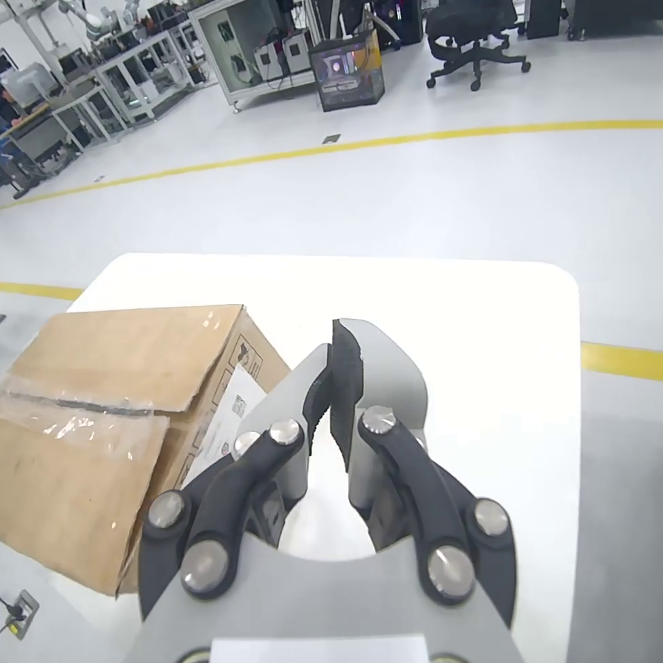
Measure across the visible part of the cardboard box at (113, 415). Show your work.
Real span ~ 24.5 cm
Opposite edges: (19, 551), (190, 307)
Apparent span = sqrt((190 - 19)**2 + (551 - 307)**2) = 298 px
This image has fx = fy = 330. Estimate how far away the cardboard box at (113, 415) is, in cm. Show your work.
Depth = focal length * real span / apparent span = 330 * 24.5 / 298 = 27.1 cm
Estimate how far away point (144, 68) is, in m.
3.909
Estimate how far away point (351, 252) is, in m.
1.565
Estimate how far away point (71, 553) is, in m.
0.217
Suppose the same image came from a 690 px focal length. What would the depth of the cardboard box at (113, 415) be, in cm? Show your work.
Depth = focal length * real span / apparent span = 690 * 24.5 / 298 = 56.7 cm
